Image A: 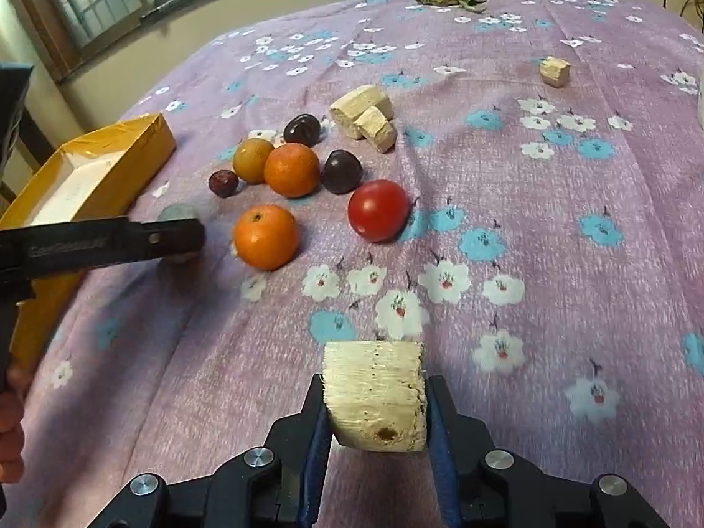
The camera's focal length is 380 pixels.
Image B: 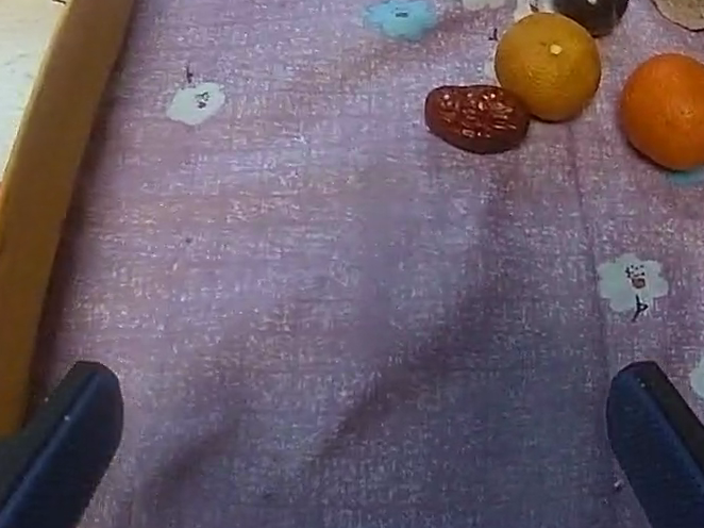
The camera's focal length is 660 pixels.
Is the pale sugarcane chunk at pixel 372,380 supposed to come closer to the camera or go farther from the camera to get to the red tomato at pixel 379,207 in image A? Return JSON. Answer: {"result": "farther"}
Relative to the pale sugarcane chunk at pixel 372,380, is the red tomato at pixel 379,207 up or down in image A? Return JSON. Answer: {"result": "up"}
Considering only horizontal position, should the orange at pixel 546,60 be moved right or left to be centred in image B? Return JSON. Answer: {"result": "left"}
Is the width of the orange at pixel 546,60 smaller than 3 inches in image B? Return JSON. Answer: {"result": true}
